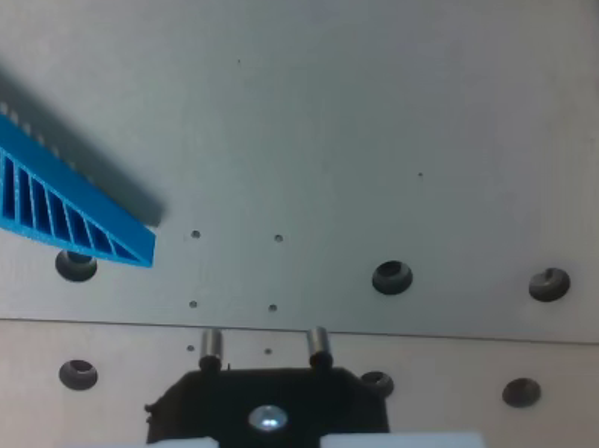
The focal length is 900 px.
Operator: Which of the point at column 116, row 30 and the point at column 61, row 368 is at the greater distance from the camera?
Robot: The point at column 61, row 368 lies farther out.
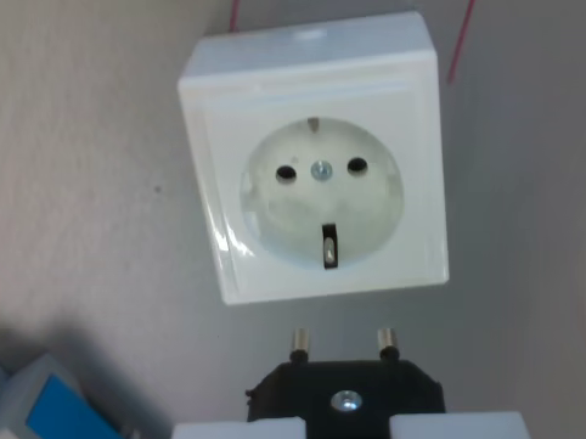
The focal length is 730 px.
Operator: Which of the point at column 517, row 41 and the point at column 490, row 325 is at the greater distance from the camera?
Robot: The point at column 490, row 325 lies farther out.
